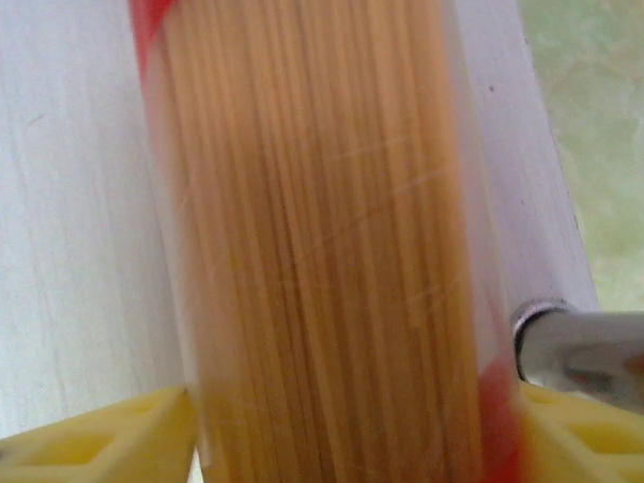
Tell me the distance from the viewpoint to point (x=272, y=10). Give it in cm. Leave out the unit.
7.5
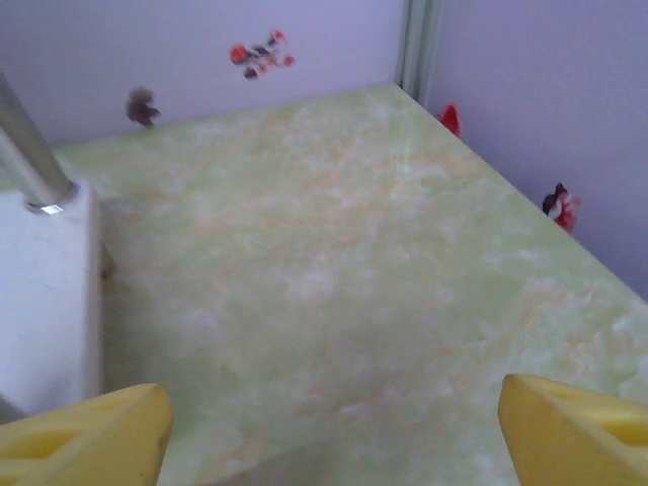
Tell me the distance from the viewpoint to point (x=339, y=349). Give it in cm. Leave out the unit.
23.8
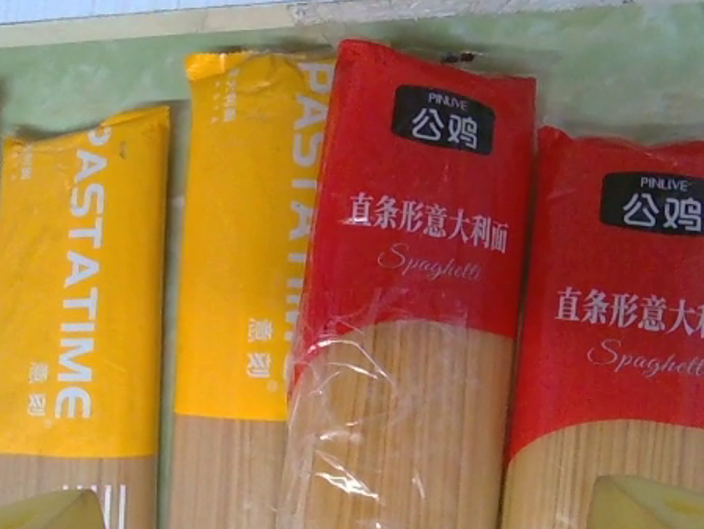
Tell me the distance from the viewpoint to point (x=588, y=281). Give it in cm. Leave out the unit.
21.4
